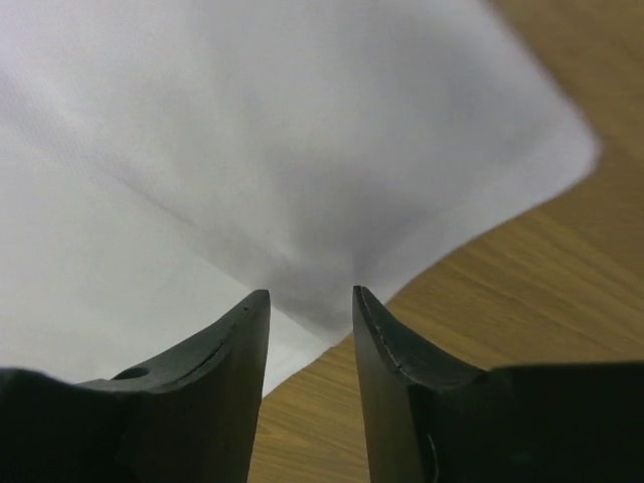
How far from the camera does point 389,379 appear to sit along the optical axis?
68 mm

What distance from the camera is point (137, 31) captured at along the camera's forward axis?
11.5 centimetres

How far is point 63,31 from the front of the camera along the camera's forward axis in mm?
116

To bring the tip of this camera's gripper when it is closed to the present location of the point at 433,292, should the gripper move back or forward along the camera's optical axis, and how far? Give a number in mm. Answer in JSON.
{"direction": "forward", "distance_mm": 23}

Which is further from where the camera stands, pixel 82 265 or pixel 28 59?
pixel 82 265

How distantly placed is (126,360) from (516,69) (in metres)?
0.221

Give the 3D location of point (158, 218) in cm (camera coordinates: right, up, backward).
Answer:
(-6.5, 1.0, -15.5)

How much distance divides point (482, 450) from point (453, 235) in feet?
0.410

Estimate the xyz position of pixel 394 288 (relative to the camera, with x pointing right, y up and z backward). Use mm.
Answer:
(31, -19, -172)

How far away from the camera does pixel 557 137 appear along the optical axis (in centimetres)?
12.9

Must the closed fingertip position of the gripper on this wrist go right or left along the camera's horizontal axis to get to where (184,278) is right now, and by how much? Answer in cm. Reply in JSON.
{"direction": "left", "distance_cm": 5.5}

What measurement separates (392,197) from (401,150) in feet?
0.061

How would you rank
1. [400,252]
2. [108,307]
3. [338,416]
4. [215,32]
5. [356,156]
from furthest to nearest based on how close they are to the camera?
[338,416], [108,307], [400,252], [356,156], [215,32]

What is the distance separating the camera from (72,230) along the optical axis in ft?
0.526

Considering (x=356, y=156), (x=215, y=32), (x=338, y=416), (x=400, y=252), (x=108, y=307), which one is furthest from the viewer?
(x=338, y=416)

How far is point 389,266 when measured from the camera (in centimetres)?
16.5

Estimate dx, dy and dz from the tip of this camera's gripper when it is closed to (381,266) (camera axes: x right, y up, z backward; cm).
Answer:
(2.9, 1.0, -1.6)

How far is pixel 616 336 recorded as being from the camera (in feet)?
0.606

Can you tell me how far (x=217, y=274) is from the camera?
17.1cm

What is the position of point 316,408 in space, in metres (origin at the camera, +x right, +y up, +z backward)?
(-0.004, -0.095, -0.231)

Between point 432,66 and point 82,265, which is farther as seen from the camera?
point 82,265

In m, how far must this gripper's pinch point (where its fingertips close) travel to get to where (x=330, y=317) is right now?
0.039

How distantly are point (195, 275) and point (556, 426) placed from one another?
0.523 feet

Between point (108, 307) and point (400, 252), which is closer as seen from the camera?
point (400, 252)

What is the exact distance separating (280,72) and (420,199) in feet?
0.213

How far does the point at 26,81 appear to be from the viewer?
12.5cm
